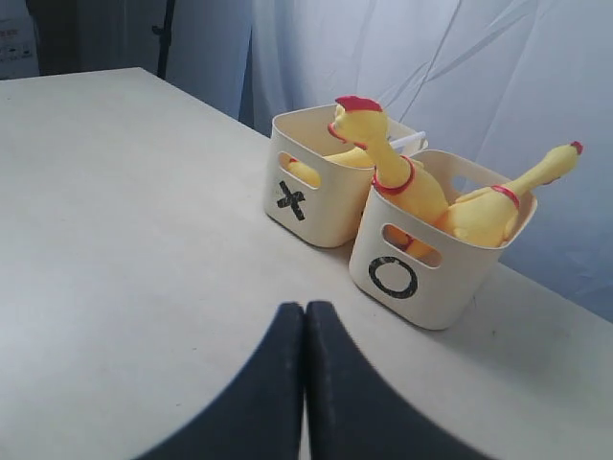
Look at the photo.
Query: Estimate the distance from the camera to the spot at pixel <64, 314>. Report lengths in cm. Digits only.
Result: 48.8
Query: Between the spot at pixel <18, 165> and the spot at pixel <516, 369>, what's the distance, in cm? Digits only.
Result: 72.9
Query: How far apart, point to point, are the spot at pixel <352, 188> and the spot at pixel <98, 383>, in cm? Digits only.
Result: 37.0
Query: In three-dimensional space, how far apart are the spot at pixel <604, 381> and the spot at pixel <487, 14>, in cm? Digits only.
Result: 58.5
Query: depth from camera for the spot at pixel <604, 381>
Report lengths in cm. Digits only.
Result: 59.6
